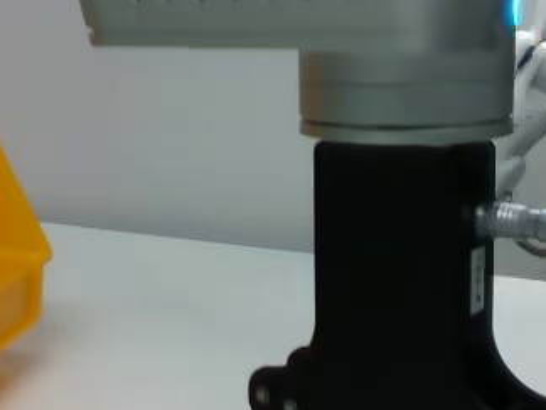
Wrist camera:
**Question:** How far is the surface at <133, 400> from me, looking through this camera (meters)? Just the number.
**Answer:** 0.510

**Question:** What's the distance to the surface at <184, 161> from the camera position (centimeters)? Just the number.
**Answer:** 83.5

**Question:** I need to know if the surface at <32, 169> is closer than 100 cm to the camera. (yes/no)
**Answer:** yes

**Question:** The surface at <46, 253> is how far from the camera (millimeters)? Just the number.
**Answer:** 527

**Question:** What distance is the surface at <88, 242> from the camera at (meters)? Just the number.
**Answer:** 0.790

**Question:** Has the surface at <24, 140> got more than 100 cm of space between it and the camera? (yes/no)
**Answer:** no

